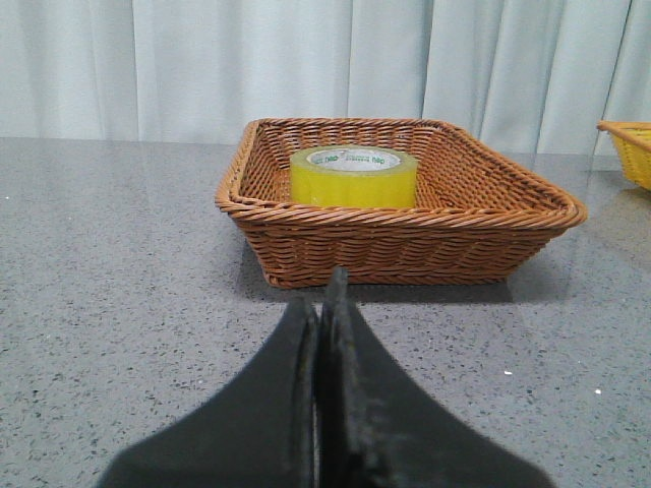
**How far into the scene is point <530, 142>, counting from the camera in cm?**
Close to 80.7 centimeters.

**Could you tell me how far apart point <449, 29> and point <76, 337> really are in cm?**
Approximately 63.8 centimeters.

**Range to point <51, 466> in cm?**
It's about 20.1 centimeters away.

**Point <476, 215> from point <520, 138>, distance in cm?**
It comes to 55.8 centimeters.

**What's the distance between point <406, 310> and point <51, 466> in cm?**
About 20.6 centimeters.

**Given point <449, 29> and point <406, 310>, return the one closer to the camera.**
The nearer one is point <406, 310>.

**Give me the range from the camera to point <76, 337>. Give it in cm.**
That's 28.4 centimeters.

